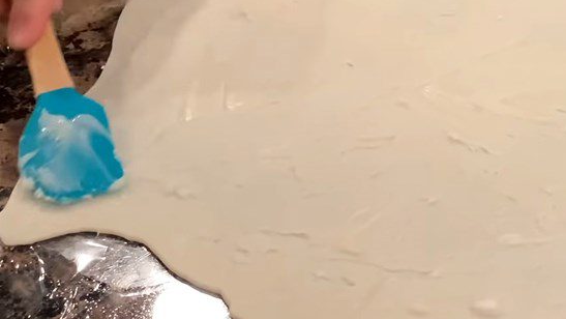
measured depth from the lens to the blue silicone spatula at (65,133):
71.4cm
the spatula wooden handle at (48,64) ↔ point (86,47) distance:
5.1cm
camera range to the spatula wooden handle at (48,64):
73.3cm
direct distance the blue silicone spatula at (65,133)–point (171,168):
5.9cm
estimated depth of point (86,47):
78.2cm
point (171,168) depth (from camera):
72.3cm
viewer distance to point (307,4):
78.6cm
